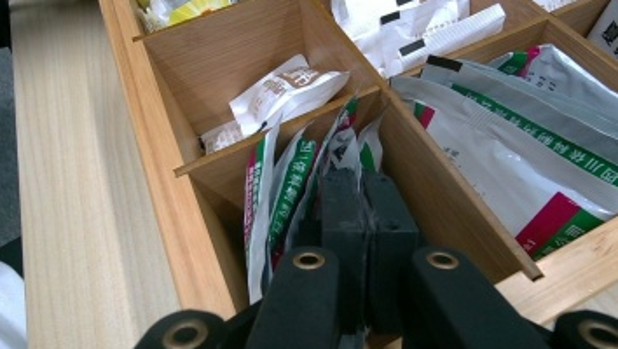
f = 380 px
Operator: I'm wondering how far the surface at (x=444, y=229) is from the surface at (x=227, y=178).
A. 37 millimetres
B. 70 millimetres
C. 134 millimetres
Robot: B
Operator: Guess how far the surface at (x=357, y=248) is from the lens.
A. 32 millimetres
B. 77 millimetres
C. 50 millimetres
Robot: B
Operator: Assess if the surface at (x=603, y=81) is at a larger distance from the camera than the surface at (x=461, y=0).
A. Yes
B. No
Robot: B
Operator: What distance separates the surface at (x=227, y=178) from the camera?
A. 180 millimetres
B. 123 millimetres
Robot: B
